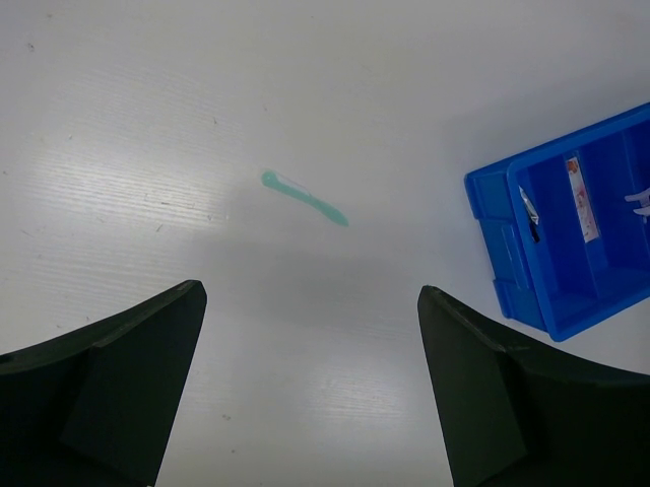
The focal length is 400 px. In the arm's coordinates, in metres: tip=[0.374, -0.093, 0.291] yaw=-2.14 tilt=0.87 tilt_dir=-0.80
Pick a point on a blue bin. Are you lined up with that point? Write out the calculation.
Blue bin: at (574, 268)
Going straight down, the gripper lands at: (251, 251)
Offset right in the image ≈ 0.376 m
Offset up in the image ≈ -0.022 m
Image right, in the arm's axes = (cos(yaw), sin(yaw)) = (cos(-2.14), sin(-2.14)) = (-0.539, -0.842)
Image up, in the arm's axes = (-sin(yaw), cos(yaw)) = (0.842, -0.539)
Move = offset right * image right + offset up * image up = 0.376 * (-0.539, -0.842) + (-0.022) * (0.842, -0.539) = (-0.221, -0.305) m
New position = tip + move = (0.374, -0.093) + (-0.221, -0.305) = (0.153, -0.398) m
Distance to move = sqrt((-0.221)^2 + (-0.305)^2) = 0.377 m
Lined up (within 0.02 m)? 0.377 >= 0.02, so no
